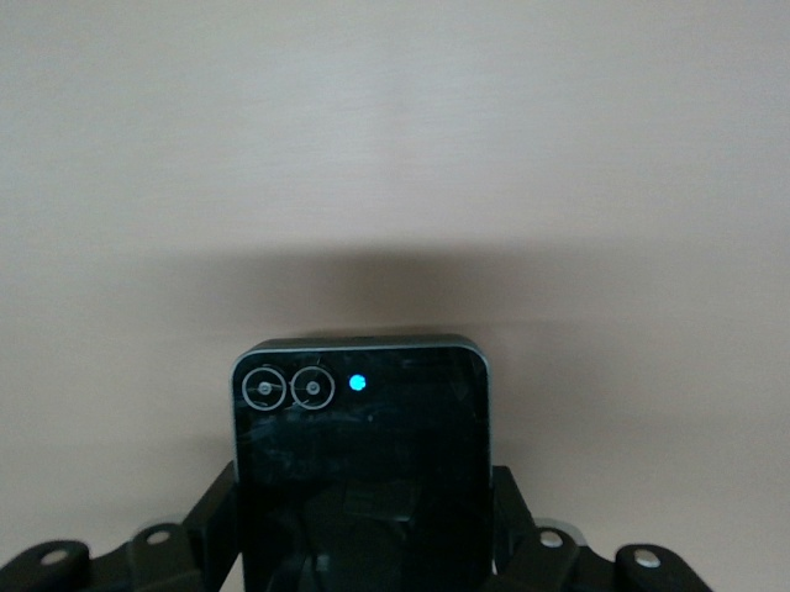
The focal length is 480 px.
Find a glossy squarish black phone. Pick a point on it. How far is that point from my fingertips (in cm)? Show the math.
Where the fingertips would meet: pixel (368, 482), depth ≈ 16.4 cm
Glossy squarish black phone: pixel (363, 450), depth ≈ 13.3 cm
Forward = object depth - fingertip depth = 13.3 - 16.4 = -3.1 cm
Right of the fingertips ≈ 0.0 cm
Down from the fingertips ≈ -2.1 cm
Distance = √(forward² + right² + down²) = √((-3.1)² + 0.0² + (-2.1)²) = 3.7 cm
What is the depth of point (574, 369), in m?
0.181
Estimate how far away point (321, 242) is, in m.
0.170
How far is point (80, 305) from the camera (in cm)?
17.4
